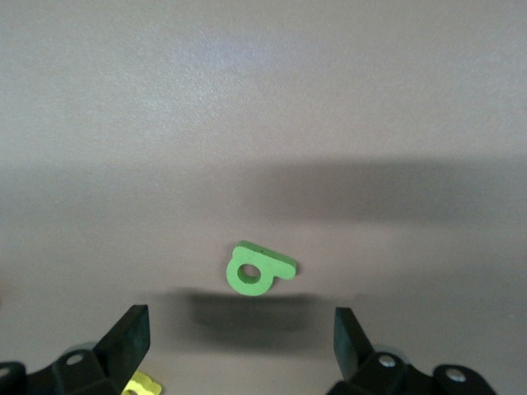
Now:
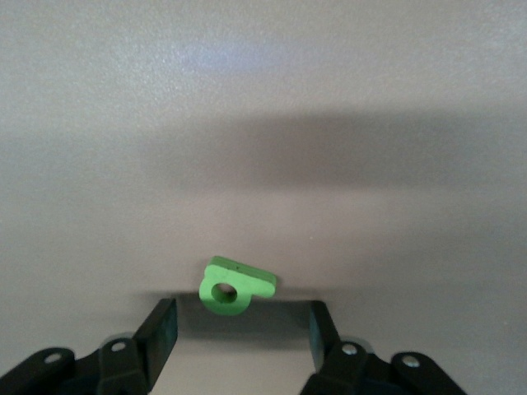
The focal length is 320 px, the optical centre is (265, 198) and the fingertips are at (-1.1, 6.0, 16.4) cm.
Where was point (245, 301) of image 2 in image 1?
[268, 281]
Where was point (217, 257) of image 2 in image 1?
[244, 241]
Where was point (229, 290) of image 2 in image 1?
[253, 273]
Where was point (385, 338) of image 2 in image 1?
[400, 336]
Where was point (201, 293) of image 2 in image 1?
[228, 273]
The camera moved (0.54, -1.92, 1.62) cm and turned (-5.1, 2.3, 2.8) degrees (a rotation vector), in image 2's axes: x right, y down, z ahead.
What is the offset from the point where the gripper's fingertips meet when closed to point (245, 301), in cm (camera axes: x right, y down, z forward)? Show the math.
Match in image 1: (268, 281)
Lens distortion: small
With the camera's turn undone = (268, 281) rotated by (5.1, -2.3, -2.8) degrees = (259, 251)
Disparity in y = 251 - 301 = -50 px
Pixels from centre = 251 - 198 = 53 px
Depth = (focal length * move down - pixels from centre * move ahead) / disparity = (320 * (-1.92) - 53 * 1.62) / (-50) = (-614.4 - 85.86) / (-50) = -700.26 / (-50) = 14.0 cm
Right of the camera = (x - centre x) * depth / focal length = (245 - 265) * 14.0 / 320 = -0.9 cm
Down from the camera = (y - centre y) * depth / focal length = (301 - 198) * 14.0 / 320 = 4.5 cm
From the fingertips = (right, down, depth) - fingertips = (-0.9, 4.5, 14.0) - (-1.1, 6.0, 16.4) = (0.2, -1.5, -2.4) cm
If I closed now, would that point be between the fingertips? maybe
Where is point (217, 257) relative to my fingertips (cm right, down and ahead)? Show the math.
Match in image 1: (244, 241)
Lens distortion: small
With the camera's turn undone = (244, 241) rotated by (5.1, -2.3, -2.8) degrees = (233, 214)
Disparity in y = 214 - 257 = -43 px
Pixels from centre = 214 - 198 = 16 px
Depth = (focal length * move down - pixels from centre * move ahead) / disparity = (320 * (-1.92) - 16 * 1.62) / (-43) = (-614.4 - 25.92) / (-43) = -640.32 / (-43) = 14.9 cm
Right of the camera = (x - centre x) * depth / focal length = (217 - 265) * 14.9 / 320 = -2.2 cm
Down from the camera = (y - centre y) * depth / focal length = (257 - 198) * 14.9 / 320 = 2.7 cm
From the fingertips = (right, down, depth) - fingertips = (-2.2, 2.7, 14.9) - (-1.1, 6.0, 16.4) = (-1.1, -3.3, -1.5) cm
If I closed now, would that point be between the fingertips? no
